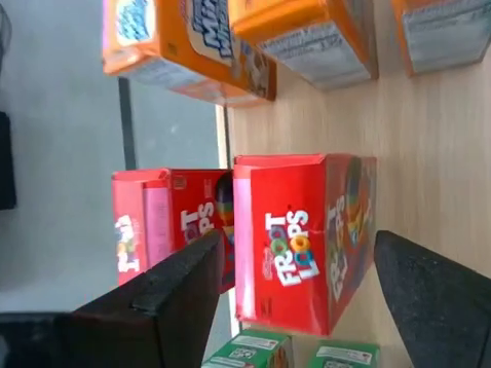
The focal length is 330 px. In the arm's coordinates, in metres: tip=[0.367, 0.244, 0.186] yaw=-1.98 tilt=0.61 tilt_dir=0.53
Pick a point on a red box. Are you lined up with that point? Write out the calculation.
Red box: at (304, 193)
Going straight down, the gripper lands at: (320, 237)
Offset right in the picture ≈ -0.005 m
Offset up in the picture ≈ 0.016 m
Picture right, in the arm's axes = (cos(yaw), sin(yaw)) = (cos(-1.98), sin(-1.98)) = (-0.398, -0.917)
Picture up, in the arm's axes = (-sin(yaw), cos(yaw)) = (0.917, -0.398)
Move = offset right × picture right + offset up × picture up = -0.005 × (-0.398, -0.917) + 0.016 × (0.917, -0.398) = (0.017, -0.002) m
Target = tip + move = (0.367, 0.244) + (0.017, -0.002) = (0.384, 0.242) m
Length of the move = √(0.017² + (-0.002)²) = 0.017 m
Lined up (within 0.02 m)? 0.017 < 0.02, so yes
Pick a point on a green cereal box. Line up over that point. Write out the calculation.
Green cereal box: at (259, 348)
Going straight down, the gripper lands at: (320, 237)
Offset right in the picture ≈ -0.082 m
Offset up in the picture ≈ -0.099 m
Picture right, in the arm's axes = (cos(yaw), sin(yaw)) = (cos(-1.98), sin(-1.98)) = (-0.398, -0.917)
Picture up, in the arm's axes = (-sin(yaw), cos(yaw)) = (0.917, -0.398)
Move = offset right × picture right + offset up × picture up = -0.082 × (-0.398, -0.917) + (-0.099) × (0.917, -0.398) = (-0.058, 0.115) m
Target = tip + move = (0.367, 0.244) + (-0.058, 0.115) = (0.309, 0.359) m
Length of the move = √((-0.058)² + 0.115²) = 0.129 m
Lined up to begin with (within 0.02 m)? 0.129 ≥ 0.02, so no
